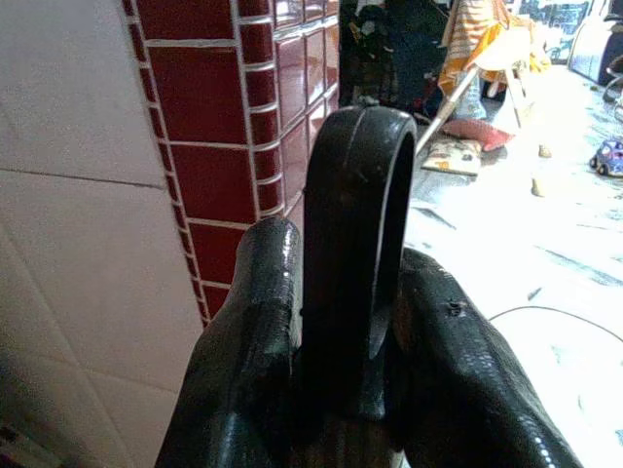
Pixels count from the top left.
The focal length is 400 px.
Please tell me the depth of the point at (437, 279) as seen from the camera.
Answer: 70 millimeters
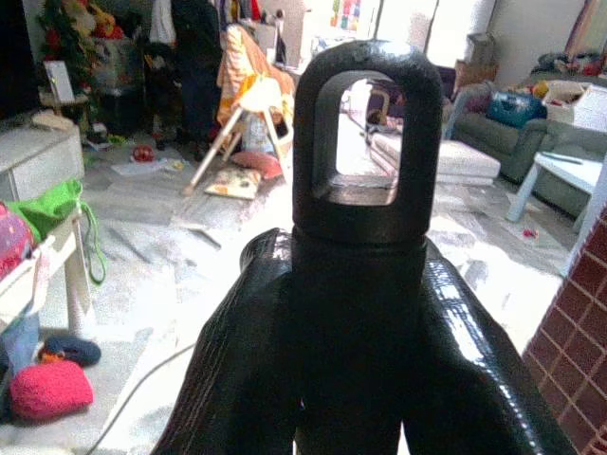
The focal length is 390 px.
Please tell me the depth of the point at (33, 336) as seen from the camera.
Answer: 1020 millimeters
